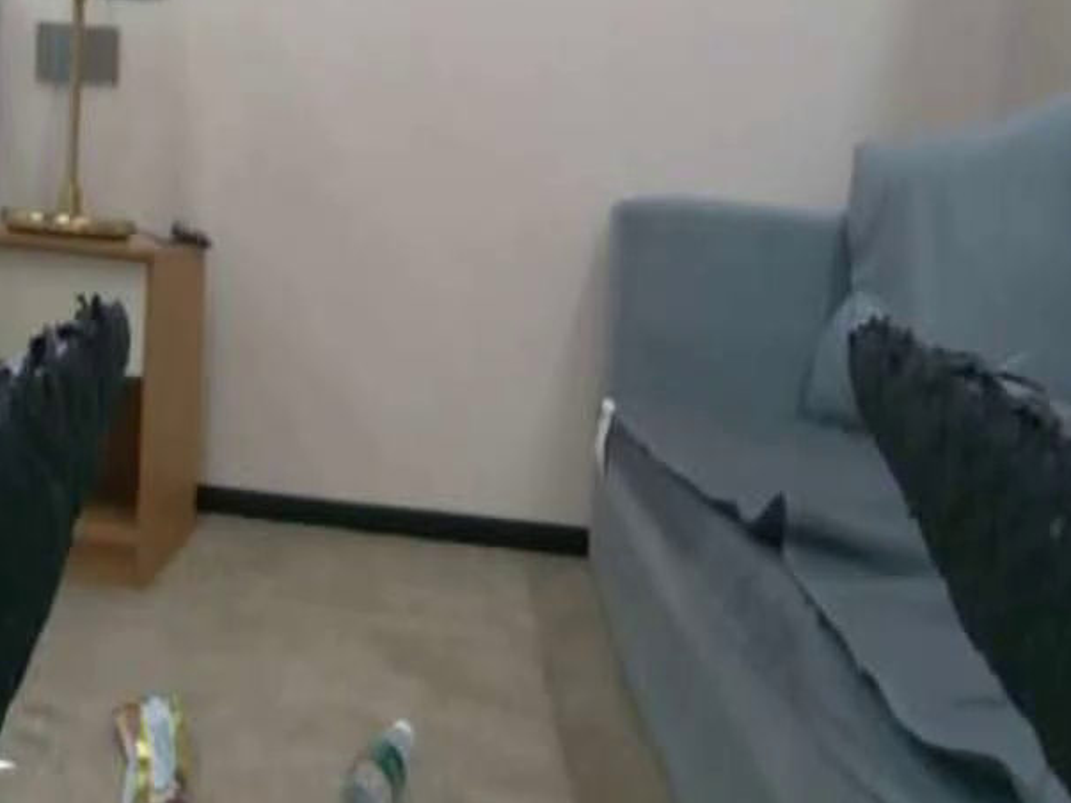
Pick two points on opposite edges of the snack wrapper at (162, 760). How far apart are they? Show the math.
True size ≈ 7.5 cm
Endpoints: (124, 762), (188, 760)
Size in pixels = √((188 − 124)² + (762 − 760)²) = 64 px
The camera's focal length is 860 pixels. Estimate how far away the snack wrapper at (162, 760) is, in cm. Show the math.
Distance = focal length × true size / size in pixels = 860 × 7.5 / 64 = 100.8 cm
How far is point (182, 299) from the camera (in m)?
1.612
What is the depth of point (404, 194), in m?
1.823
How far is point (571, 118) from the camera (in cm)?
179.6
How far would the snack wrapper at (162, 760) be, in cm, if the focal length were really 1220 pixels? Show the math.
Distance = focal length × true size / size in pixels = 1220 × 7.5 / 64 = 143.0 cm
